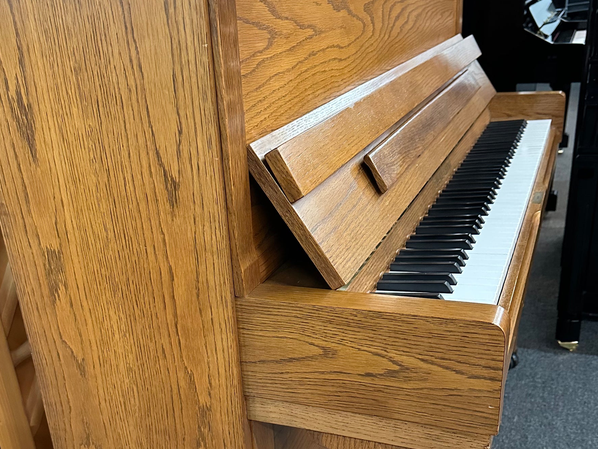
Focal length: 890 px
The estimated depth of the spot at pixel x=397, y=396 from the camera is 5.4 ft.
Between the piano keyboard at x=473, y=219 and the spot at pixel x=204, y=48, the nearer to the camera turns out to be the spot at pixel x=204, y=48.
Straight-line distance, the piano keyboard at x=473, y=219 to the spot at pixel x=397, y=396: 2.1 ft.
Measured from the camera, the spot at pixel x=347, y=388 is 5.5 ft away.
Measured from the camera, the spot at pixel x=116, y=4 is 5.1 ft away.
